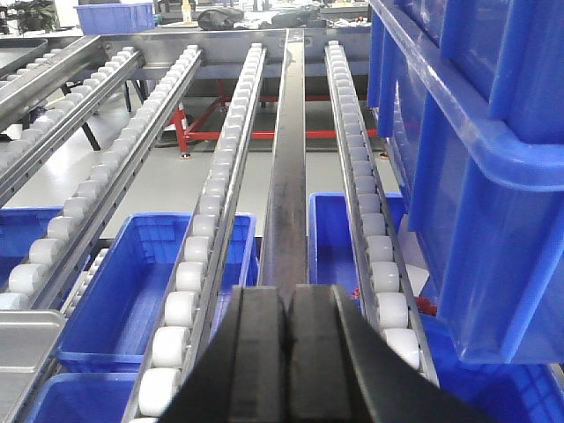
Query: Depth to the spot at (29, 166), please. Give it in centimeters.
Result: around 61.7 centimeters
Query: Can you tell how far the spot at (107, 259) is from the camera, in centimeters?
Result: around 96.7 centimeters
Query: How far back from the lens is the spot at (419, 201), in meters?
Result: around 0.355 meters
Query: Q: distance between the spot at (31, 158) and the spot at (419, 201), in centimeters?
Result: around 53.3 centimeters
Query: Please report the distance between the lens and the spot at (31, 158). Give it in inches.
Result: around 24.1 inches
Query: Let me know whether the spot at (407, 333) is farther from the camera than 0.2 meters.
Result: yes
